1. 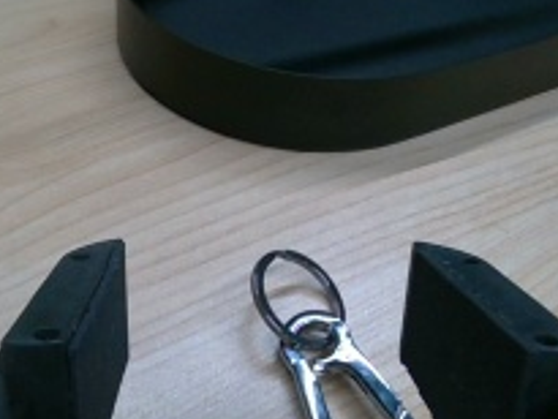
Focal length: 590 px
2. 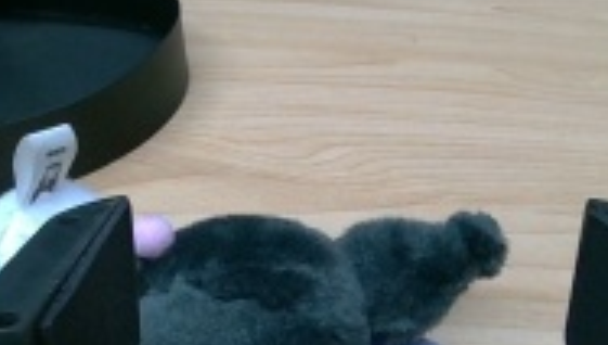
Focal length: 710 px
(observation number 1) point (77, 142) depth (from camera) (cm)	20
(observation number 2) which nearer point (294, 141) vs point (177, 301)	point (177, 301)
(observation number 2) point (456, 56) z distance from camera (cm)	32
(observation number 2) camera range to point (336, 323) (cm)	14
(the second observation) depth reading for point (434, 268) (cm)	16
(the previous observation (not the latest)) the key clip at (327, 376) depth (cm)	15
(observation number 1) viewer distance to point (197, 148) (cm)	21
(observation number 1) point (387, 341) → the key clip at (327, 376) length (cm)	2
